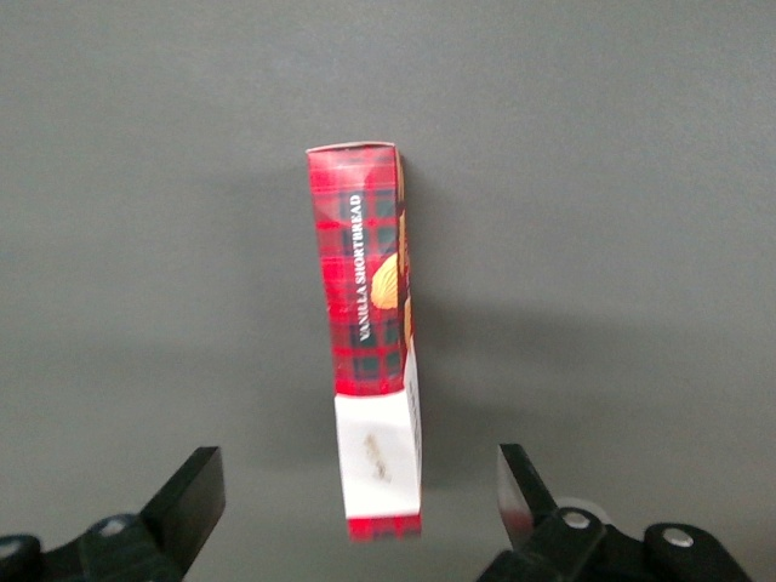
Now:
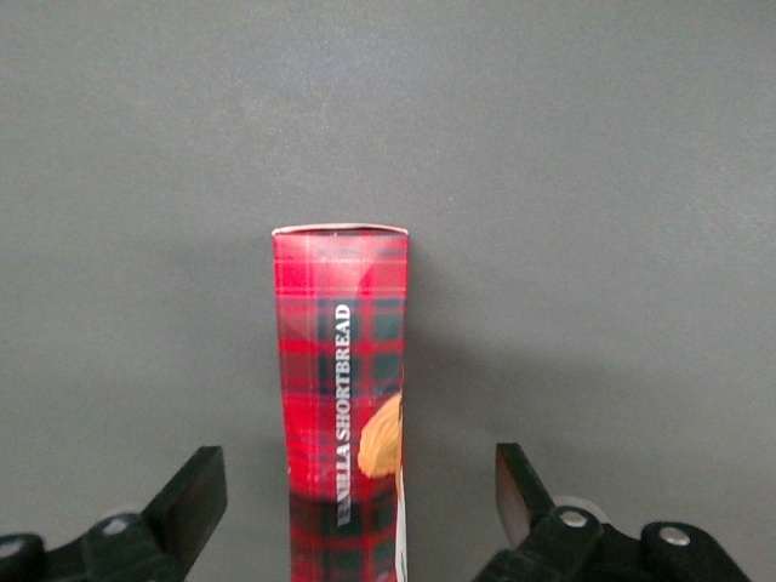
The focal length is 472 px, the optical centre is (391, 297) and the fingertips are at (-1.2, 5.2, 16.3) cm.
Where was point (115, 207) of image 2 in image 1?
[183, 153]
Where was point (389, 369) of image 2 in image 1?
[388, 236]
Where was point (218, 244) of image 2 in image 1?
[263, 175]
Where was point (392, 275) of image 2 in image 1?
[386, 174]
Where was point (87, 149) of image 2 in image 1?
[159, 110]
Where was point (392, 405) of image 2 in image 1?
[391, 261]
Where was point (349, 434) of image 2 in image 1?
[364, 280]
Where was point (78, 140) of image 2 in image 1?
[152, 103]
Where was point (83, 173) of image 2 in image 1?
[157, 129]
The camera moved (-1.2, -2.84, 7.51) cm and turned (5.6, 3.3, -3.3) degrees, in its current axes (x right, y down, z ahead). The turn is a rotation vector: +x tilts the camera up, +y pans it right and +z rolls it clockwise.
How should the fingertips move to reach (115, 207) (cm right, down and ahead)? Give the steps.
Same point in image 1: (183, 153)
Lens distortion: small
Corrected for the turn = (183, 153) rotated by (-5.6, -3.3, 3.3) degrees = (163, 187)
Shift in x = 163 − 115 = 48 px
Pixels from centre = 163 − 391 = -228 px
Depth = (focal length × move right − pixels from centre × move ahead) ÷ shift = (472 × (-1.2) − (-228) × 7.51) ÷ 48 = (-566.4 − (-1712.28)) ÷ 48 = 1145.88 ÷ 48 = 23.9 cm
Right of the camera = (x − centre x) × depth ÷ focal length = (115 − 391) × 23.9 ÷ 472 = -14.0 cm
Down from the camera = (y − centre y) × depth ÷ focal length = (207 − 297) × 23.9 ÷ 472 = -4.6 cm
Offset = (right, down, depth) − fingertips = (-14.0, -4.6, 23.9) − (-1.2, 5.2, 16.3) = (-12.8, -9.8, 7.6) cm
Between the fingers? no
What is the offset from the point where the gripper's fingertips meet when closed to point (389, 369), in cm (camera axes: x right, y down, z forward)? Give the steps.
Same point in image 1: (388, 236)
Lens distortion: small
Corrected for the turn = (388, 236) rotated by (-5.6, -3.3, 3.3) degrees = (363, 282)
Shift in y = 282 − 369 = -87 px
Pixels from centre = 282 − 297 = -15 px
Depth = (focal length × move down − pixels from centre × move ahead) ÷ shift = (472 × (-2.84) − (-15) × 7.51) ÷ (-87) = (-1340.48 − (-112.65)) ÷ (-87) = -1227.83 ÷ (-87) = 14.1 cm
Right of the camera = (x − centre x) × depth ÷ focal length = (389 − 391) × 14.1 ÷ 472 = -0.1 cm
Down from the camera = (y − centre y) × depth ÷ focal length = (369 − 297) × 14.1 ÷ 472 = 2.2 cm
Offset = (right, down, depth) − fingertips = (-0.1, 2.2, 14.1) − (-1.2, 5.2, 16.3) = (1.1, -3.0, -2.2) cm
Between the fingers? no
